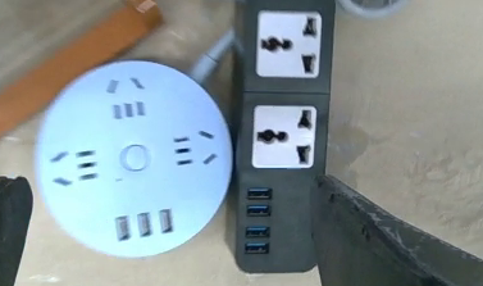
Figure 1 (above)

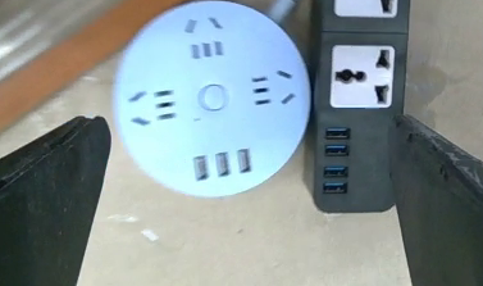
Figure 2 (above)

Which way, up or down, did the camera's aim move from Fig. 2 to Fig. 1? up
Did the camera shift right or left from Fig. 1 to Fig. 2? left
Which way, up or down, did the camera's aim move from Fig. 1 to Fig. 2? down
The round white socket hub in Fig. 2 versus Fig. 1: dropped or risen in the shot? risen
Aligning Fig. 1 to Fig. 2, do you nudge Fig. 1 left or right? right
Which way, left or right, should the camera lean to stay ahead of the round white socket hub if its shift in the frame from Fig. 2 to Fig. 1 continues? left
